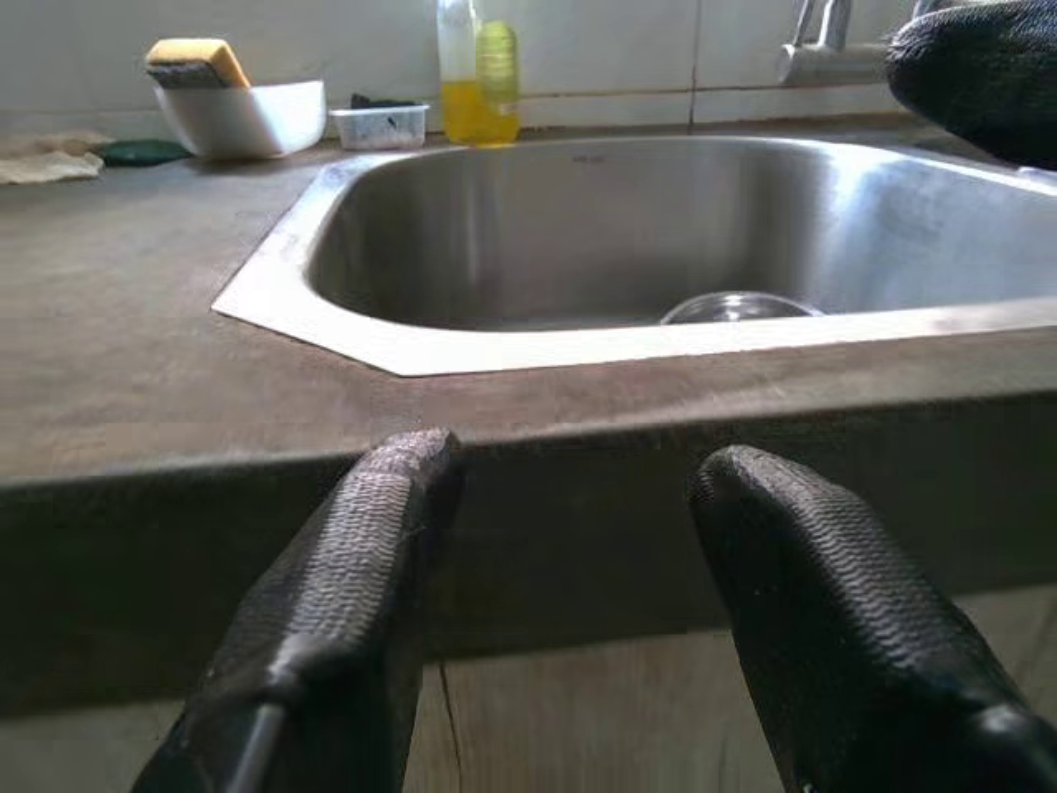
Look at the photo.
Q1. What's the physical length of the small white dish at x=255, y=123?
A1. 12 centimetres.

Q2. What would you say the width of the small white dish at x=255, y=123 is?
A2. 5 centimetres.

Q3. Could you estimate how far the small white dish at x=255, y=123 is from the camera?
A3. 53 centimetres.

